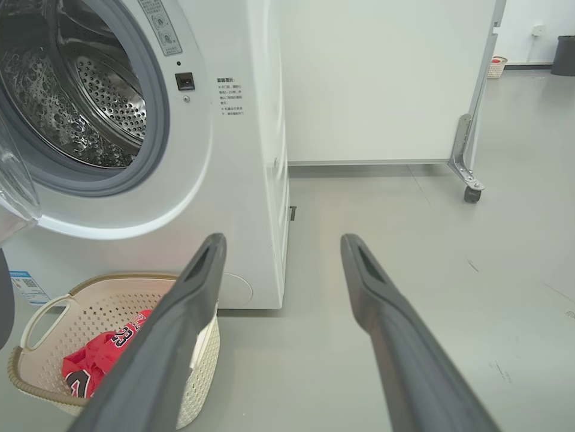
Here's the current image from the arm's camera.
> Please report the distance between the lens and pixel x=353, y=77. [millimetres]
Approx. 891 mm.
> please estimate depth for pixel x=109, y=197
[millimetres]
Approx. 463 mm.
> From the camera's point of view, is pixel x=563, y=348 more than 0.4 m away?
Yep.
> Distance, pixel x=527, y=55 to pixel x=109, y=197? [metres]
Approx. 3.47 m.
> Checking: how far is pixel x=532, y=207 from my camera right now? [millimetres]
Approx. 888 mm.
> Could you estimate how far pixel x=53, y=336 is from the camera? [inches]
Approx. 17 in.
